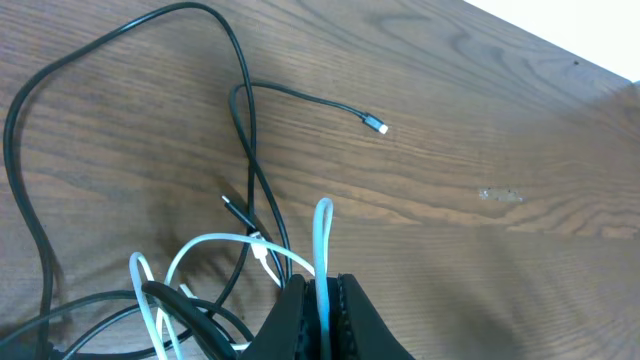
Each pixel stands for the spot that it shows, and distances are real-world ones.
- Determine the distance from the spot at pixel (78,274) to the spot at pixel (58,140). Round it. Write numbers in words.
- nine centimetres
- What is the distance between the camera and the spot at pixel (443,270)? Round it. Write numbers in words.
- thirty-five centimetres
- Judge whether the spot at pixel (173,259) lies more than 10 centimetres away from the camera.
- yes
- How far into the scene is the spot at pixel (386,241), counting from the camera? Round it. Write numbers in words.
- thirty-two centimetres
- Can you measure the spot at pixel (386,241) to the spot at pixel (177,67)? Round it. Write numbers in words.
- twenty-five centimetres
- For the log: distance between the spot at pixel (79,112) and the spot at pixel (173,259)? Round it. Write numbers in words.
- thirteen centimetres
